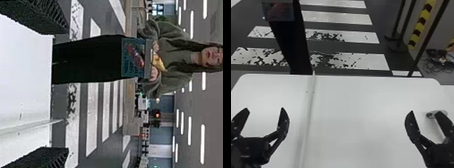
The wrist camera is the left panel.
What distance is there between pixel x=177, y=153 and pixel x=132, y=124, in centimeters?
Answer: Approximately 619.0 cm.
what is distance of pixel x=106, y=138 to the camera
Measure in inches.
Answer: About 171.8 in.
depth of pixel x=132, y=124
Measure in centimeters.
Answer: That's 667.3 cm.
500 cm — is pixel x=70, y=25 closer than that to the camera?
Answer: Yep
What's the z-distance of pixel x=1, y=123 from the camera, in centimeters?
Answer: Close to 48.7 cm.
